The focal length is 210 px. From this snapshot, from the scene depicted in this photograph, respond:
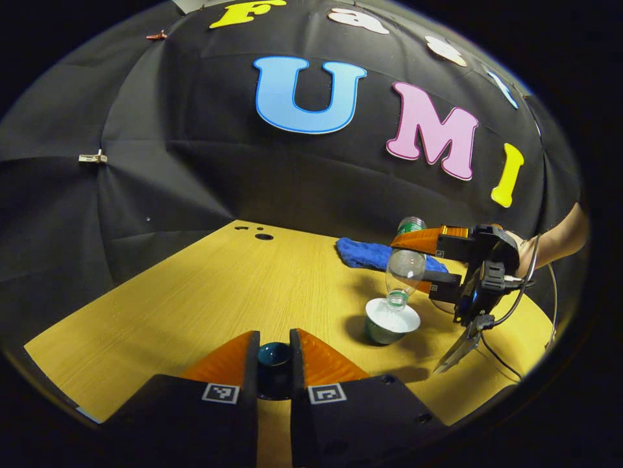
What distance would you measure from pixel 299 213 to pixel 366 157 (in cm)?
29.2

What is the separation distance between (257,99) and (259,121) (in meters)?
0.084

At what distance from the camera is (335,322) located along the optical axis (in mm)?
267

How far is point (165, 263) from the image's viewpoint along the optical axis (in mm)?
309

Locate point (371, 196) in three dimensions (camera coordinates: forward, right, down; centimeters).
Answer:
(62.0, 19.0, -13.0)

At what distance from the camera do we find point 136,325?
15.1cm

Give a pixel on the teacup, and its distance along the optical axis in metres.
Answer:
(390, 320), 0.231 metres

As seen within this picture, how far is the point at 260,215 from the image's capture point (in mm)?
668

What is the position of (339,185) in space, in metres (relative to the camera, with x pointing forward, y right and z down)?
(0.609, 0.087, -0.164)

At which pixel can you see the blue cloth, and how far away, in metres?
[366,253], 0.537 metres

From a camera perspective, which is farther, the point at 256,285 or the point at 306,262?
the point at 306,262

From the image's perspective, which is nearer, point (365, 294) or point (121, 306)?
point (121, 306)

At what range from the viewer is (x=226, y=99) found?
1.543 ft

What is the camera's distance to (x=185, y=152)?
54.2cm

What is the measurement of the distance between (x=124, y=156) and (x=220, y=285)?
1.895 feet

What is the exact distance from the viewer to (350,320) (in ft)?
0.918

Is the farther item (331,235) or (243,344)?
(331,235)

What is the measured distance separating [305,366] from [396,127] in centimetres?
66.8

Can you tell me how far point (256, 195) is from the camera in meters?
0.632

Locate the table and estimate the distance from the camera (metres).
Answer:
[219, 292], 0.274 metres

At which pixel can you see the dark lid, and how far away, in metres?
(274, 355), 0.105 metres
